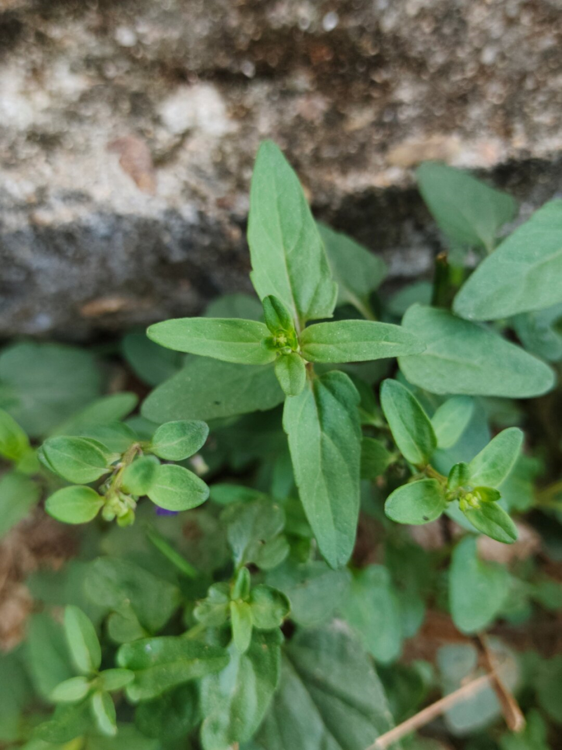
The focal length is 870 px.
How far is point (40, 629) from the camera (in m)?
0.17
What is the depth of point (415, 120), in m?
0.17
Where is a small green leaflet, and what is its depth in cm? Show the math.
Position in the image: (326, 460)
Endpoints: (321, 377), (336, 567)
Size in the image = sqrt((336 - 321)^2 + (567 - 377)^2) = 191 px
True size: about 3.0 cm
Distance = focal length * true size / size in the image = 870 * 3.0 / 191 = 13.7 cm
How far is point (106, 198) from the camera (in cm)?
17.0
